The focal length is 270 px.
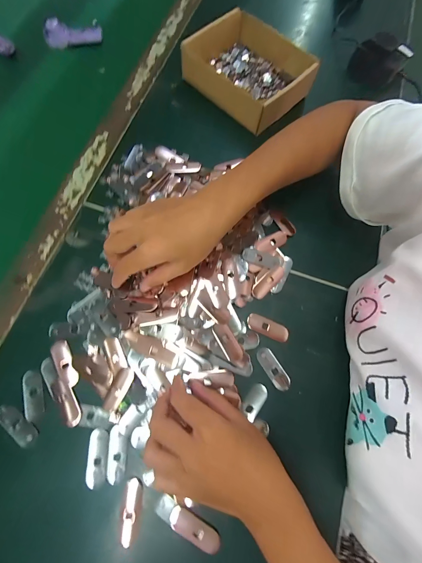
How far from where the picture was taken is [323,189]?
386 mm

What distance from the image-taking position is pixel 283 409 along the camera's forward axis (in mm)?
295

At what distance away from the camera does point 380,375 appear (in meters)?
0.241

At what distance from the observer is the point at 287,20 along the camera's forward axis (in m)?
1.029

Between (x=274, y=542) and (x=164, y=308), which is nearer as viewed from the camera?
(x=274, y=542)

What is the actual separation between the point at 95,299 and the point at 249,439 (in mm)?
221

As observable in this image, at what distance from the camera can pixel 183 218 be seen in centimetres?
26.2

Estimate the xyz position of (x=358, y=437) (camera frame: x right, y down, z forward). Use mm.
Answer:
(135, 142, 246)

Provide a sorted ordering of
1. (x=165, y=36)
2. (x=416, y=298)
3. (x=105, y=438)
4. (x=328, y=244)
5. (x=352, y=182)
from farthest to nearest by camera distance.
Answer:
(x=165, y=36)
(x=328, y=244)
(x=352, y=182)
(x=105, y=438)
(x=416, y=298)

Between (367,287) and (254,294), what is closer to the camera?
(367,287)

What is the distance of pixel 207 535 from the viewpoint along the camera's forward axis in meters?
0.252

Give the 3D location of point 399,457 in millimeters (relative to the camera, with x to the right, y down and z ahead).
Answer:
(146, 137, 209)

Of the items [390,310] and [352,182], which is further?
[352,182]

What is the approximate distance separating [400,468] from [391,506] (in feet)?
0.114

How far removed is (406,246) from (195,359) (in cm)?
24.1

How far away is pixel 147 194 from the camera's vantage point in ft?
1.202

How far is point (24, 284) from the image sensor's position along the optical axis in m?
0.328

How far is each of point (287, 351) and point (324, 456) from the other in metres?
0.112

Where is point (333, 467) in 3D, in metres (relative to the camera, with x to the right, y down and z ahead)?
(0.129, 0.195, 0.283)

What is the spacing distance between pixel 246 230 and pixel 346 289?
14.8 cm

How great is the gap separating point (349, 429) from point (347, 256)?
241 mm

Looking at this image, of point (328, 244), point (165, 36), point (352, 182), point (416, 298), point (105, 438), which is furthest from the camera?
point (165, 36)

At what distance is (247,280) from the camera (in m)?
0.335
